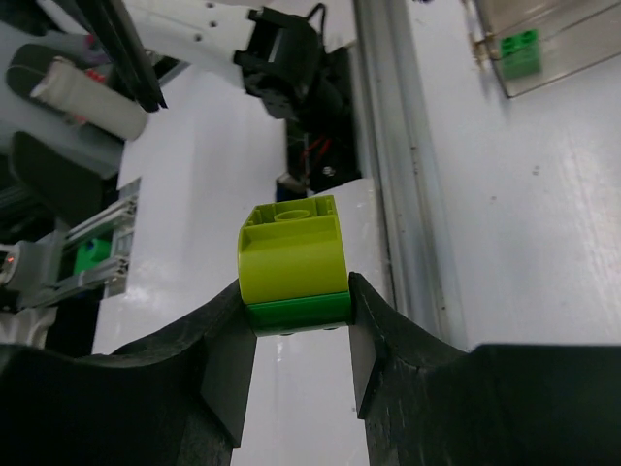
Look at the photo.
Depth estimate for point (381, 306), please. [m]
0.10 m.
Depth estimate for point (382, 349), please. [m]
0.08 m.
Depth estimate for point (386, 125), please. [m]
0.45 m.
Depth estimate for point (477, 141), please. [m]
0.36 m.
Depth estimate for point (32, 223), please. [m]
3.09 m.
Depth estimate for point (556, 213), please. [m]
0.31 m.
